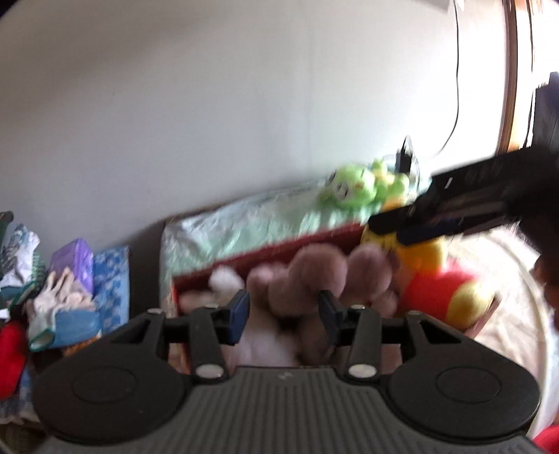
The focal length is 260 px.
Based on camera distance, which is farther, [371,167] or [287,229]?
[371,167]

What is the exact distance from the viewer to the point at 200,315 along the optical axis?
0.094 m

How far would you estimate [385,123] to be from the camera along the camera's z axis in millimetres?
715

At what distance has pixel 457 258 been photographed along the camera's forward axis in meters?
0.432

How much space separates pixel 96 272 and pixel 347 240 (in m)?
0.485

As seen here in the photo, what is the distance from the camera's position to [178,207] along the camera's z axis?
1.948 ft

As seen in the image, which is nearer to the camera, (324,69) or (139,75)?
(139,75)

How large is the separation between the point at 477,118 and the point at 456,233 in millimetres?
1214

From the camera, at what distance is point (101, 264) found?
445 millimetres

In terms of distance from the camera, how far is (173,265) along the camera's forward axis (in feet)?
1.436

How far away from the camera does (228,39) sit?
1.434 ft

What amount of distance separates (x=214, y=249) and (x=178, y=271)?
0.265 feet

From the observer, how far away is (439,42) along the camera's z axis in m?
0.612

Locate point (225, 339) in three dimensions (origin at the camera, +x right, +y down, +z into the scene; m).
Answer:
(-0.026, 0.044, 0.100)

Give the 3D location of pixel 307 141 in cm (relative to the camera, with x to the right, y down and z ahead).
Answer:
(5.0, -24.0, 65.0)

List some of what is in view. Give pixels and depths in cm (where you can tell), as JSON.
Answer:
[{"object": "light green plush", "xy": [363, 186], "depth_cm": 54.3}, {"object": "pink plush", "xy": [314, 276]}, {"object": "red shirt", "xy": [433, 276], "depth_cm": 21.4}, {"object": "red box", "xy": [266, 253], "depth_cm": 26.7}]

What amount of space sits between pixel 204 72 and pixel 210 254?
15.19 inches
